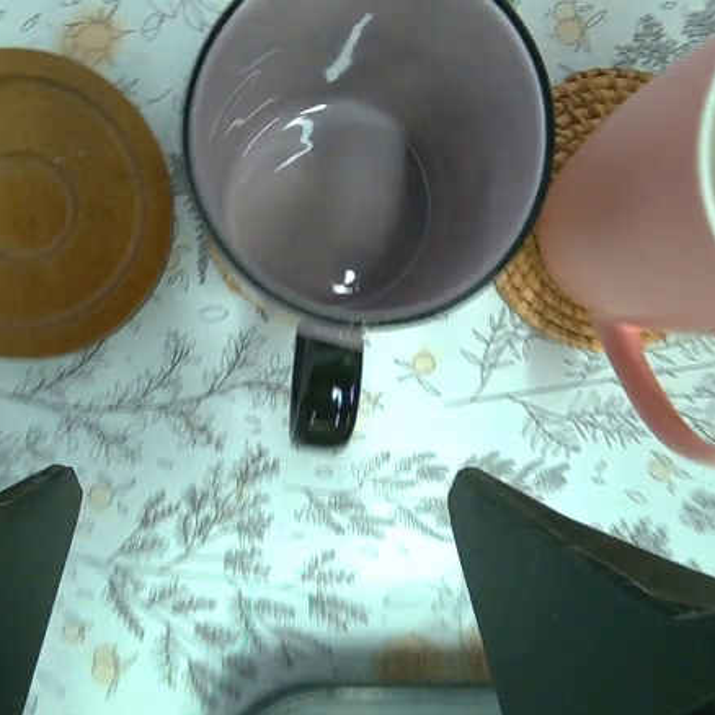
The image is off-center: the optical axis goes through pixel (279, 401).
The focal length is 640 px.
What move, in centimetres along the camera axes (x right, y down, z forward), would bring the gripper's fingertips exactly to the mauve cup?
Answer: 3.6, -11.1, 7.3
